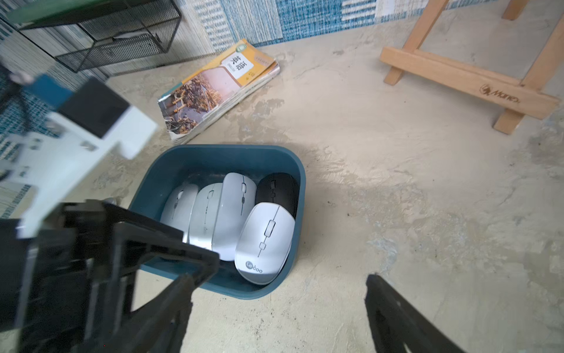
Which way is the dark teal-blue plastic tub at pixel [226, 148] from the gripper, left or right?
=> For the dark teal-blue plastic tub at pixel [226, 148], it's left.
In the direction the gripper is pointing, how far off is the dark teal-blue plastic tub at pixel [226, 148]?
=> 205 millimeters or so.
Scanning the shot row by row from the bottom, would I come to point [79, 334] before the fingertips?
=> Yes.
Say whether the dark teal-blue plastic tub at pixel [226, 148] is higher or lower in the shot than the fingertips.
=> In the shot, the dark teal-blue plastic tub at pixel [226, 148] appears higher than the fingertips.
